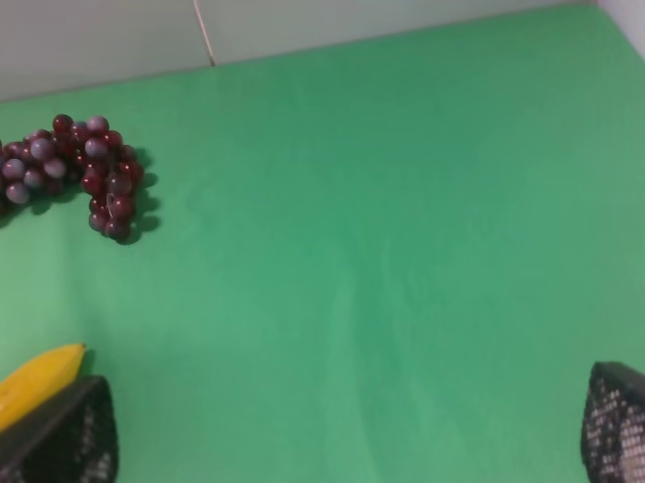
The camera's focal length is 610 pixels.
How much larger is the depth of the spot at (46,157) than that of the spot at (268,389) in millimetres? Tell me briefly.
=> Something like 109 mm.
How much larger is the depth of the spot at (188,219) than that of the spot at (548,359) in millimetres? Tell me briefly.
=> Something like 116 mm.
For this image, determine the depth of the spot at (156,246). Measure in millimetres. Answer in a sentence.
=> I'd estimate 474 mm.
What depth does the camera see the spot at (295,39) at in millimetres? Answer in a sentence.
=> That's 609 mm.
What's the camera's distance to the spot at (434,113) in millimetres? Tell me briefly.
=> Approximately 540 mm.
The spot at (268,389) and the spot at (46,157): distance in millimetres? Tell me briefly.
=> Around 270 mm, point to point.
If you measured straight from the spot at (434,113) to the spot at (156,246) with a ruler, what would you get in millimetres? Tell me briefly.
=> Best guess: 266 mm.
